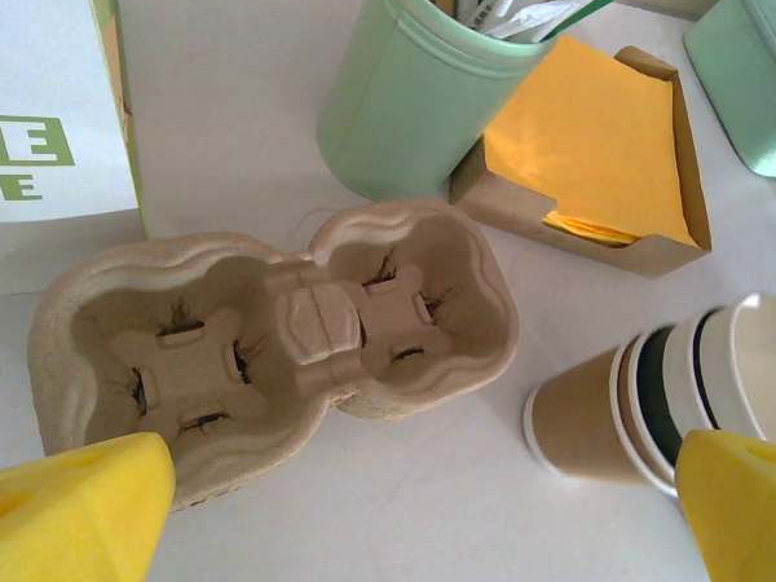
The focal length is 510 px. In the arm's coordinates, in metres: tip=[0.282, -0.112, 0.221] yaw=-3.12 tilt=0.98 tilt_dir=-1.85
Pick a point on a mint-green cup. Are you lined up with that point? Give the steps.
Mint-green cup: pixel (420, 84)
Going straight down, the gripper lands at: (267, 504)
Gap right in the picture: about 0.039 m
Gap up in the picture: about 0.198 m
Picture right, in the arm's axes = (cos(yaw), sin(yaw)) = (cos(-3.12), sin(-3.12)) = (-1.000, -0.022)
Picture up, in the arm's axes = (-sin(yaw), cos(yaw)) = (0.022, -1.000)
Move = gap right * picture right + gap up * picture up = 0.039 * (-1.000, -0.022) + 0.198 * (0.022, -1.000) = (-0.035, -0.199) m
Target = tip + move = (0.282, -0.112) + (-0.035, -0.199) = (0.247, -0.311) m
Length of the move = sqrt((-0.035)^2 + (-0.199)^2) = 0.202 m
Lined up (within 0.02 m)? 0.202 >= 0.02, so no
